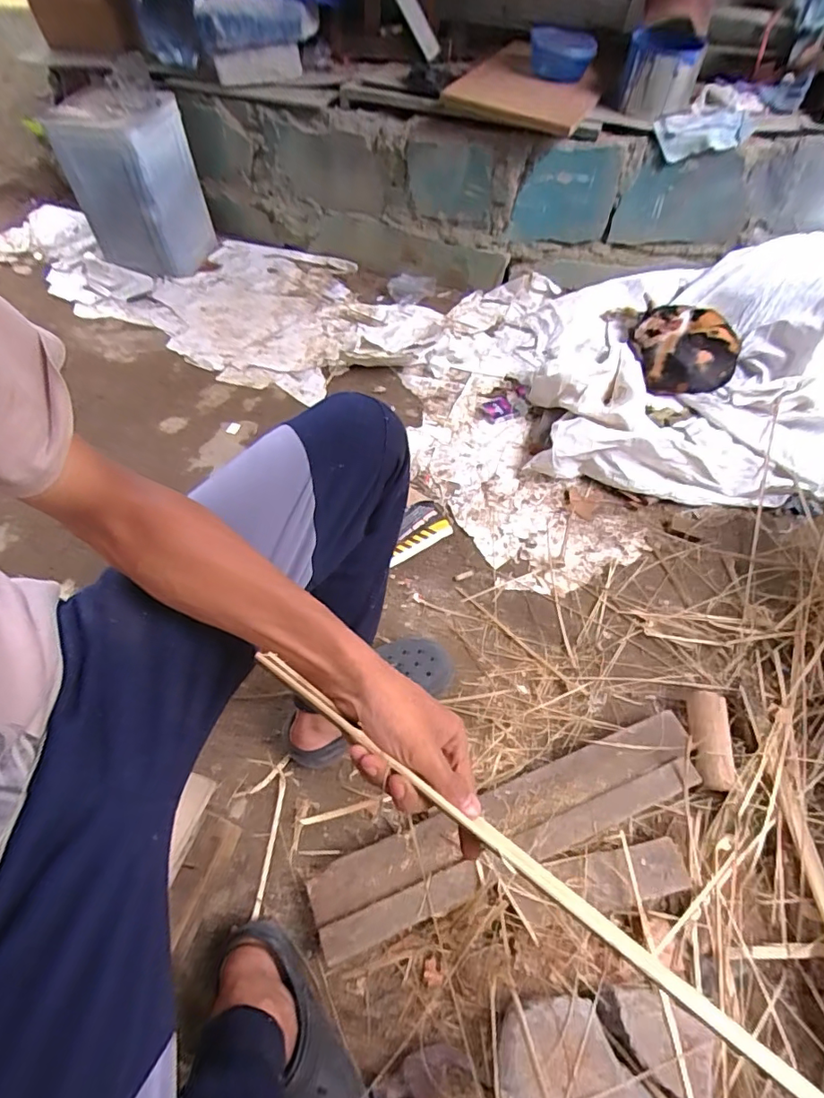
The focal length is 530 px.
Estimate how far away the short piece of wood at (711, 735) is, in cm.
77.2
